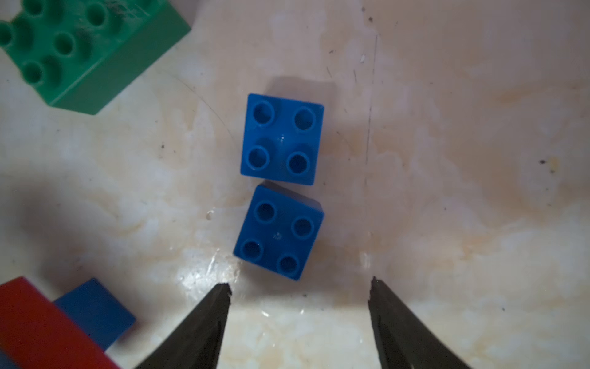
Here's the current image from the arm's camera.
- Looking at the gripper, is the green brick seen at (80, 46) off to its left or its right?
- left
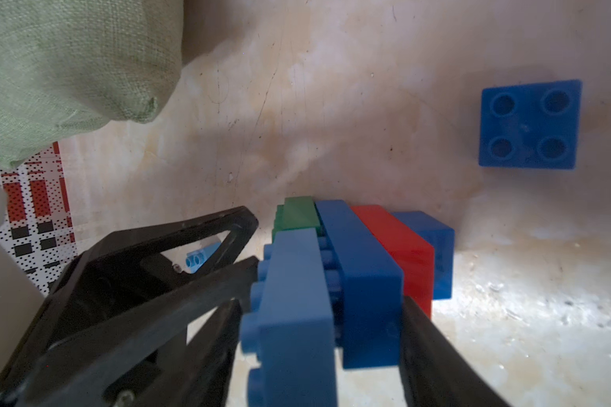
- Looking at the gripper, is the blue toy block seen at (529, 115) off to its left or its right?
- right
